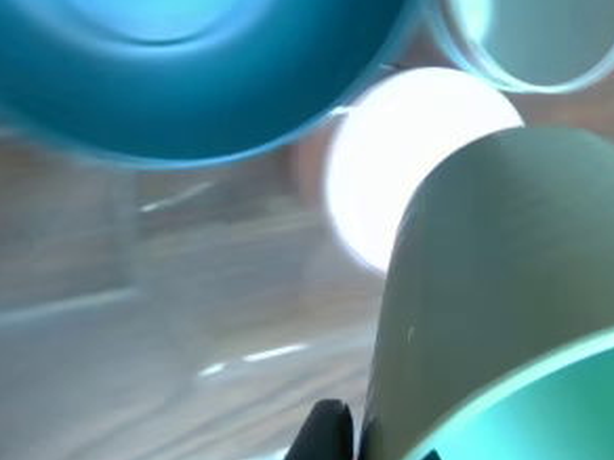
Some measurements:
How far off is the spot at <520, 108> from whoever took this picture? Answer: 34.3 cm.
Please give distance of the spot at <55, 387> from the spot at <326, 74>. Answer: 17.7 cm.
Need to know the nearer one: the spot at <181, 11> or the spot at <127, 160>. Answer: The spot at <127, 160>.
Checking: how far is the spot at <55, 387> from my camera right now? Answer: 29.7 cm.
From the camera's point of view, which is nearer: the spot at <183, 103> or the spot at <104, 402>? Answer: The spot at <183, 103>.
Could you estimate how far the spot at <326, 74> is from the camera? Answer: 22.1 cm.
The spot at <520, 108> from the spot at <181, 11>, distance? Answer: 18.0 cm.
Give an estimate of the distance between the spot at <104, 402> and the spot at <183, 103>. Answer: 14.0 cm.
